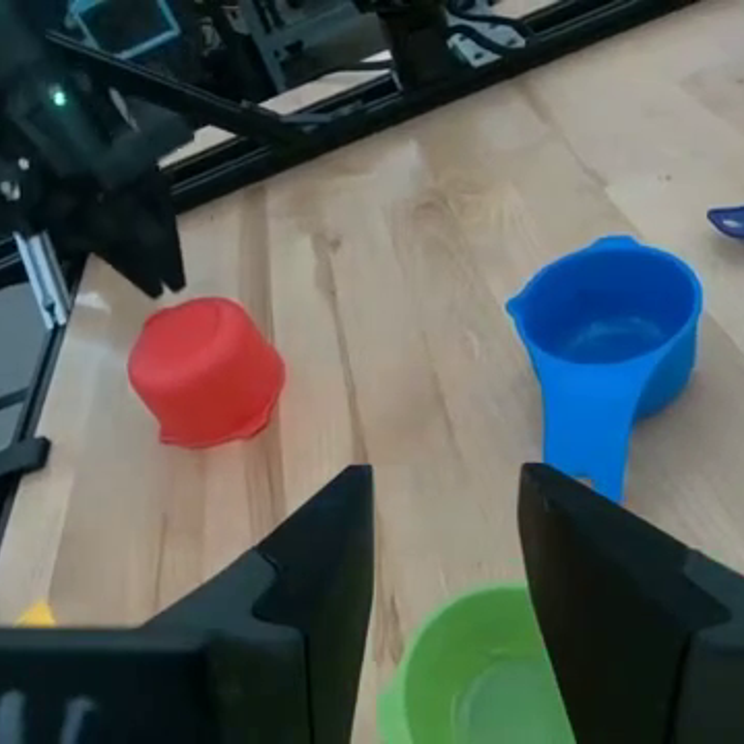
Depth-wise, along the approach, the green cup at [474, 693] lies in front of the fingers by 0.085 m.
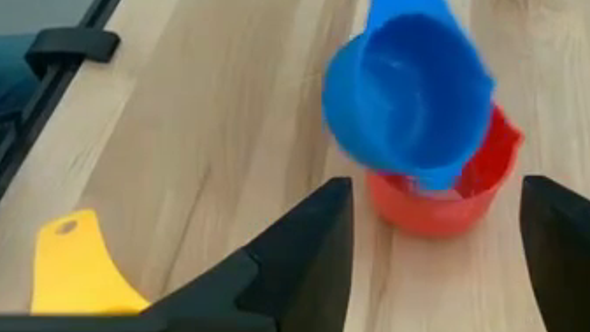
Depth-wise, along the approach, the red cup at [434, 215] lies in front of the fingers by 0.169 m.
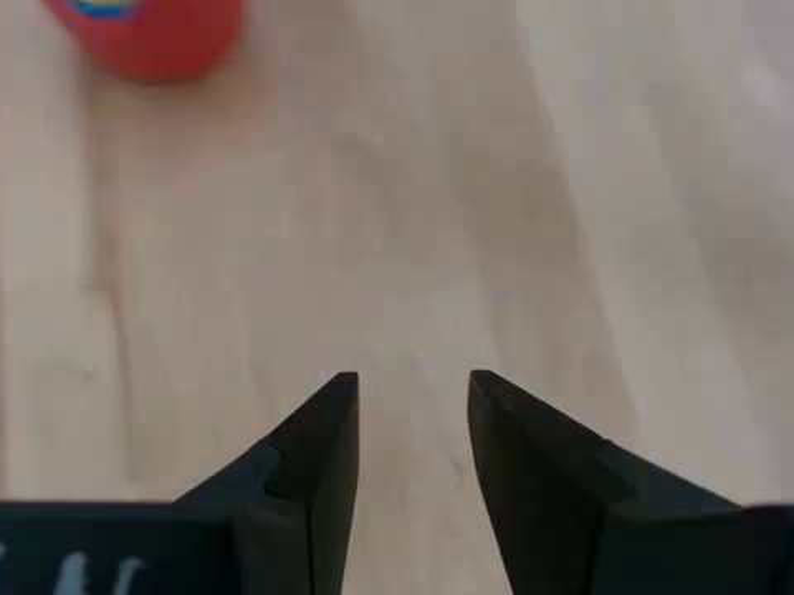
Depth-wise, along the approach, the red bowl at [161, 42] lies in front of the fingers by 0.129 m.
